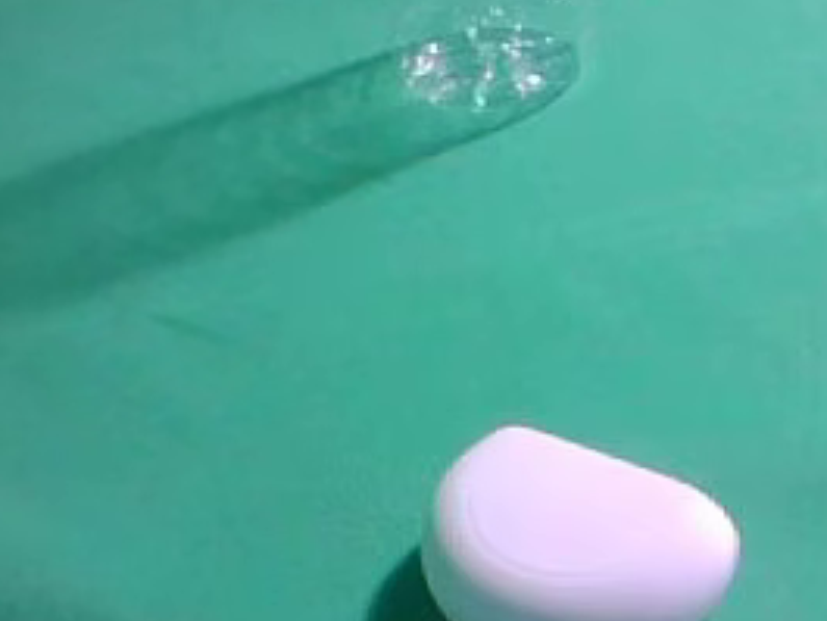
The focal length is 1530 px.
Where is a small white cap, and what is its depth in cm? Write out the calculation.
Location: (578, 547)
Edge pixels: (431, 510), (714, 610)
Size in pixels = sqrt((714 - 431)^2 + (610 - 510)^2) = 300 px
Actual size: about 5.3 cm
Distance from the camera = focal length * actual size / size in pixels = 1530 * 5.3 / 300 = 27.0 cm
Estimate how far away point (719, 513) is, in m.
0.280
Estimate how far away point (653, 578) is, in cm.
26.6
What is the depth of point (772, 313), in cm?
34.6
